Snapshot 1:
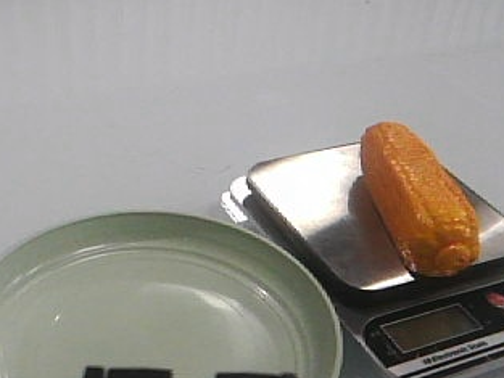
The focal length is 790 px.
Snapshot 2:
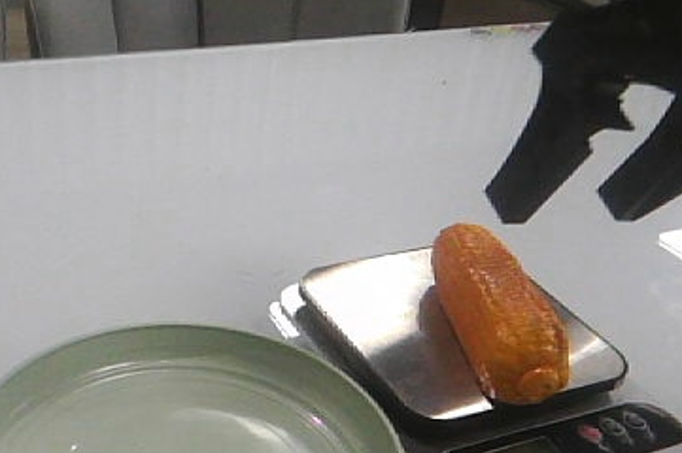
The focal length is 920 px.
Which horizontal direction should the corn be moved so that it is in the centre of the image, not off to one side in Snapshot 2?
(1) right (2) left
(2)
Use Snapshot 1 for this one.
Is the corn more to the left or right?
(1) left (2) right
(2)
